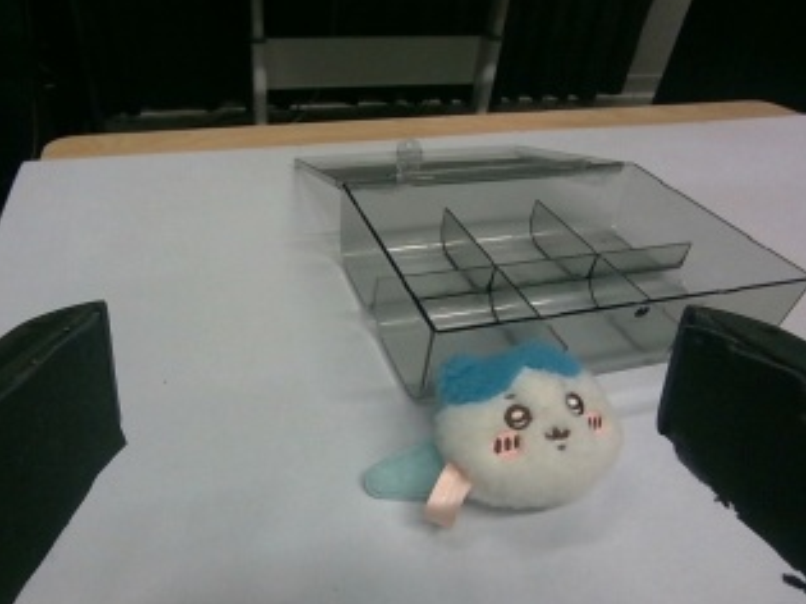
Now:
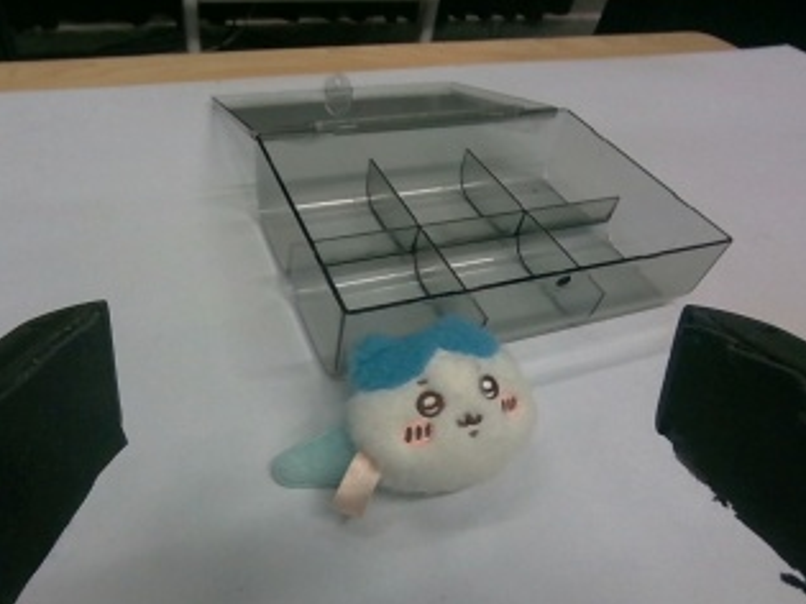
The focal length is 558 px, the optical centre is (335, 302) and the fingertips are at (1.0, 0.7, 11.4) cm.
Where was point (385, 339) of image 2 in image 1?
[471, 358]
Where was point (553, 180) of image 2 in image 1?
[622, 231]
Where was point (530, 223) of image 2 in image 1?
[603, 266]
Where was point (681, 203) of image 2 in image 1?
[756, 244]
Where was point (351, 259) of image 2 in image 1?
[430, 296]
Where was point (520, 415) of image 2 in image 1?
[607, 434]
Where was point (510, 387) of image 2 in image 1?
[595, 406]
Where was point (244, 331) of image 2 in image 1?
[330, 358]
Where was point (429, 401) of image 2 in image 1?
[517, 414]
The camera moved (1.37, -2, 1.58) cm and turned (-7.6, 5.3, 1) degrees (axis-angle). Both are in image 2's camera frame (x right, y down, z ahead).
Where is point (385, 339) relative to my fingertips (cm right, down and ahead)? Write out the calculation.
Same point in image 1: (471, 358)
Lens distortion: small
Corrected for the turn = (471, 358) rotated by (7.6, -5.3, -1) degrees = (417, 282)
Parallax in y = 282 - 339 = -57 px
Pixels from centre = 282 - 302 = -20 px
Depth = (focal length × move down - pixels from centre × move ahead) / parallax = (558 × (-2) - (-20) × 1.58) / (-57) = (-1116 - (-31.6)) / (-57) = -1084.4 / (-57) = 19.0 cm
Right of the camera = (x - centre x) × depth / focal length = (385 - 335) × 19.0 / 558 = 1.7 cm
Down from the camera = (y - centre y) × depth / focal length = (339 - 302) × 19.0 / 558 = 1.3 cm
Offset = (right, down, depth) - fingertips = (1.7, 1.3, 19.0) - (1.0, 0.7, 11.4) = (0.7, 0.6, 7.6) cm
Between the fingers? no
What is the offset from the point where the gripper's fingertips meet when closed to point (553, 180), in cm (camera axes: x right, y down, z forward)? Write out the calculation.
Same point in image 1: (622, 231)
Lens distortion: small
Corrected for the turn = (622, 231) rotated by (7.6, -5.3, -1) degrees = (564, 154)
Parallax in y = 154 - 180 = -26 px
Pixels from centre = 154 - 302 = -148 px
Depth = (focal length × move down - pixels from centre × move ahead) / parallax = (558 × (-2) - (-148) × 1.58) / (-26) = (-1116 - (-233.84)) / (-26) = -882.16 / (-26) = 33.9 cm
Right of the camera = (x - centre x) × depth / focal length = (553 - 335) × 33.9 / 558 = 13.2 cm
Down from the camera = (y - centre y) × depth / focal length = (180 - 302) × 33.9 / 558 = -7.4 cm
Offset = (right, down, depth) - fingertips = (13.2, -7.4, 33.9) - (1.0, 0.7, 11.4) = (12.2, -8.1, 22.5) cm
Between the fingers? no
